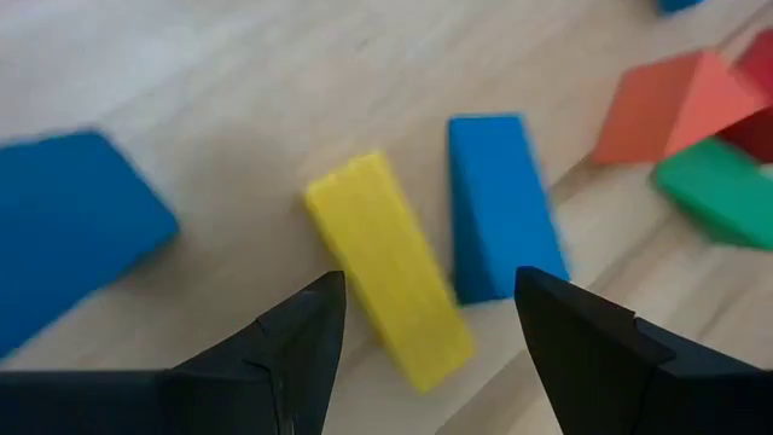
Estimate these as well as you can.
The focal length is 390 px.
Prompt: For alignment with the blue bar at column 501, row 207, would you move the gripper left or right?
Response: right

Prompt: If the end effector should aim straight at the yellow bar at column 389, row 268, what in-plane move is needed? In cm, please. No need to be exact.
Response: 1 cm to the left, 1 cm up

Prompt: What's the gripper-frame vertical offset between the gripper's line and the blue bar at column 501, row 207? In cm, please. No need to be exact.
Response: 2 cm up

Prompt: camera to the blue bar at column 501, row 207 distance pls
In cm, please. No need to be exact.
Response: 12 cm

